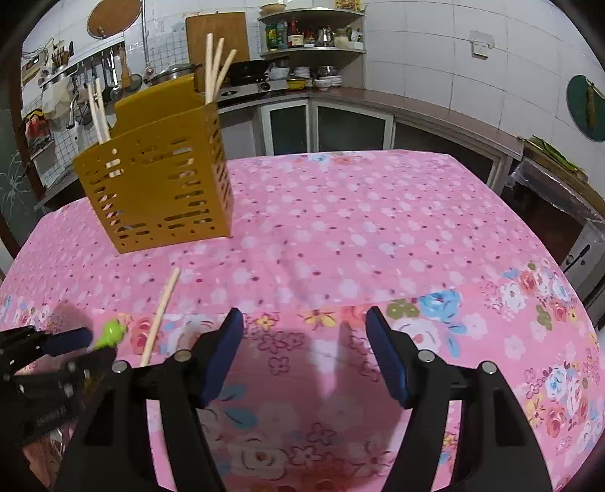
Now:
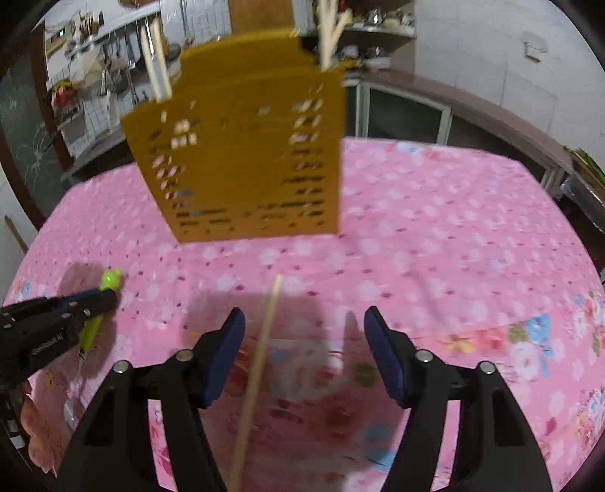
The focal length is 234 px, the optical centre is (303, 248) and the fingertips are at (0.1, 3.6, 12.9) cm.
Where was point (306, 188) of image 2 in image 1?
[194, 201]
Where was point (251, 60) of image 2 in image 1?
[163, 104]
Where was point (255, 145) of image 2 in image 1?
[157, 173]
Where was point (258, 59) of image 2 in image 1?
[167, 103]
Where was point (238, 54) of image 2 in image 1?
[153, 100]
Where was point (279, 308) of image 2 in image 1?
[174, 292]
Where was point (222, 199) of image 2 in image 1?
[141, 216]
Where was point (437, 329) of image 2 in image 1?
[298, 305]
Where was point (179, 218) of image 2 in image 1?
[117, 234]
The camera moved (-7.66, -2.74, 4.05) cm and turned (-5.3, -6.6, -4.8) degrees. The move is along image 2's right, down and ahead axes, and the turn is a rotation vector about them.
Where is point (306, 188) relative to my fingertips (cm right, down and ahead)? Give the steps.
Same point in image 1: (194, 201)
Lens distortion: too large to triangulate
Estimated depth ≈ 16.2 cm
Right of the camera ≈ 0.3 cm
Down from the camera ≈ -4.3 cm
Offset = (right, down, depth) - fingertips = (0.3, -4.3, 16.2) - (0.1, 3.6, 12.9) = (0.2, -7.9, 3.3) cm
Is that point where the fingertips would close? no
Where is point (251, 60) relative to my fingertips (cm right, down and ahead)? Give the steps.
Same point in image 1: (163, 104)
Lens distortion: too large to triangulate
Estimated depth ≈ 14.4 cm
Right of the camera ≈ -4.3 cm
Down from the camera ≈ -15.7 cm
Offset = (right, down, depth) - fingertips = (-4.3, -15.7, 14.4) - (0.1, 3.6, 12.9) = (-4.4, -19.3, 1.5) cm
Is that point where the fingertips would close? no
